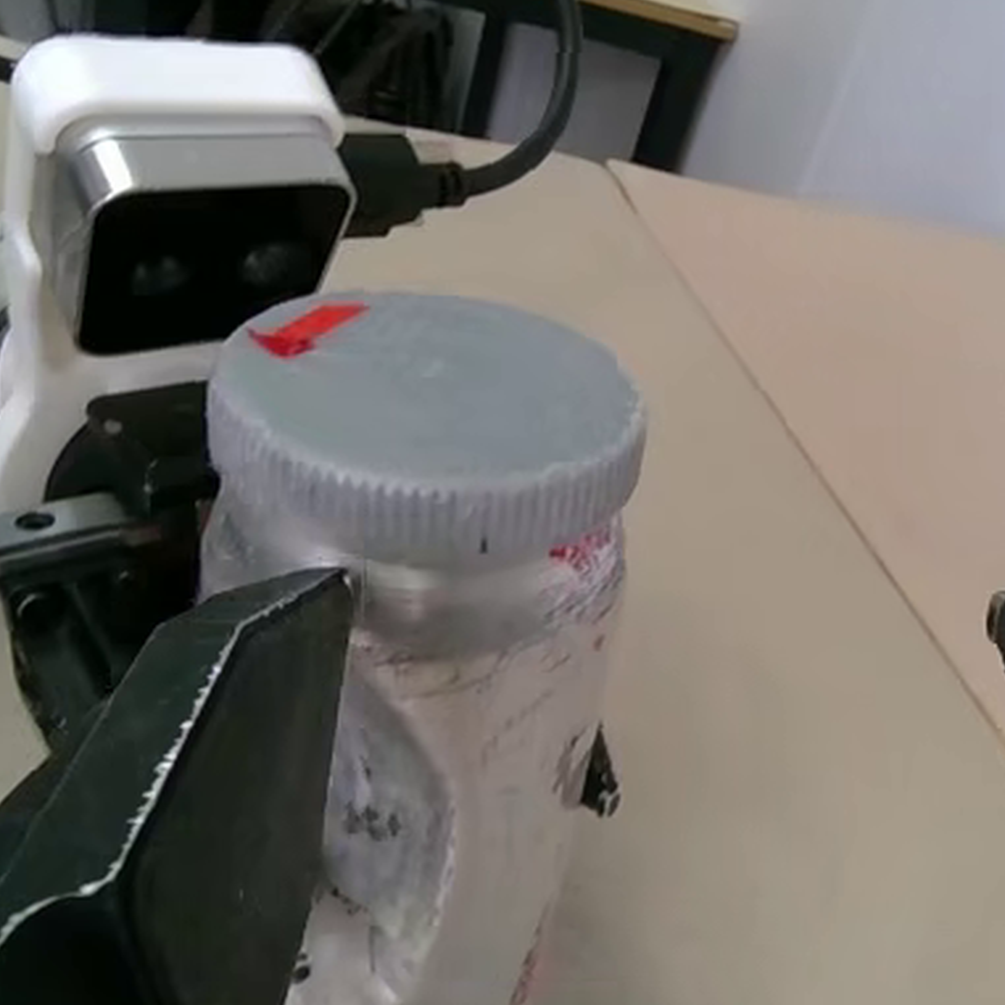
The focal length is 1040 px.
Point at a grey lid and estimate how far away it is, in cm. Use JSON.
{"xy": [444, 431], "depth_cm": 12.2}
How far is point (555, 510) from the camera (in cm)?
11.9
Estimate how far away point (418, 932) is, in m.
0.141
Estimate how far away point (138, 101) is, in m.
0.144
